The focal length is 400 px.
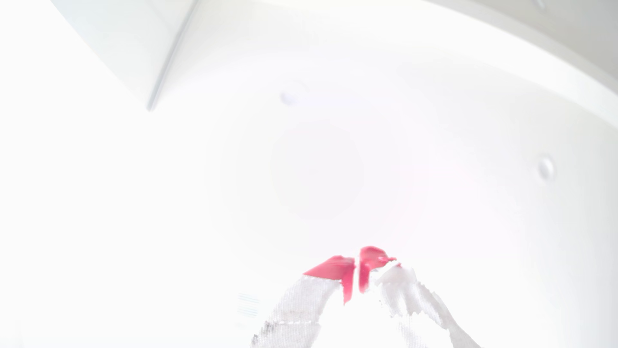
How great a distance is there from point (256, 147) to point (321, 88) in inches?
2.97

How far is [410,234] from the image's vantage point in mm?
327

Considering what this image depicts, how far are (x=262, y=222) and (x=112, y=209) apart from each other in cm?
14.4

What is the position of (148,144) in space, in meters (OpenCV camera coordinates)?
(-0.157, -0.033, 0.324)

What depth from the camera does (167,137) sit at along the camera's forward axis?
1.067 feet

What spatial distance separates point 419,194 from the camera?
331mm

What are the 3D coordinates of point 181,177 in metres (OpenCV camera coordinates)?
(-0.122, -0.004, 0.322)

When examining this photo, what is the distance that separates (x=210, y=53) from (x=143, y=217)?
16.0 cm

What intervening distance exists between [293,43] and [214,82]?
0.079m

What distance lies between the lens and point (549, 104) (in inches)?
13.87

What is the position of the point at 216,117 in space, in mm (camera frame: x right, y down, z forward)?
(-93, -56, 329)

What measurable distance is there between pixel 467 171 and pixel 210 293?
0.248 meters

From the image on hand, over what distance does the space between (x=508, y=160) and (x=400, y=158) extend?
109mm

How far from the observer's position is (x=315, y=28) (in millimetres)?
346

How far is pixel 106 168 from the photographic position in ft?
1.039

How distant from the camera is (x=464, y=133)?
1.120 feet

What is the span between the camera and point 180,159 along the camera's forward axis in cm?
32.4

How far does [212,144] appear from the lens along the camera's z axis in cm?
32.6
